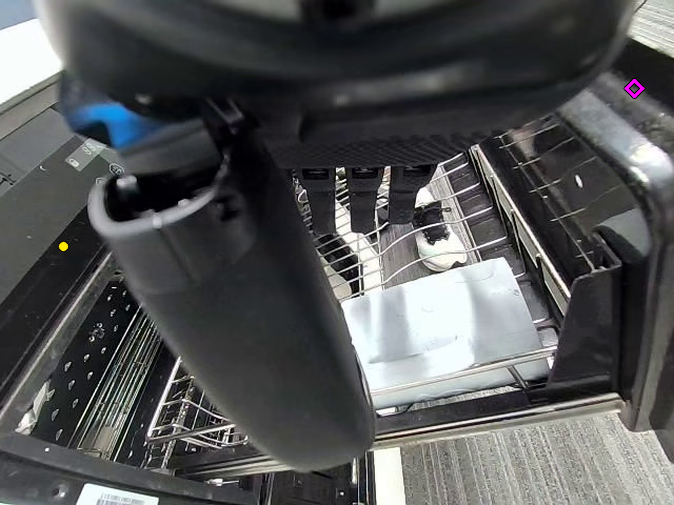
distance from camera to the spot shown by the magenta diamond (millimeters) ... 101
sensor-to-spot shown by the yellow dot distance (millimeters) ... 262
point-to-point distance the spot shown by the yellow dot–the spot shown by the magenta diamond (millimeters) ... 366
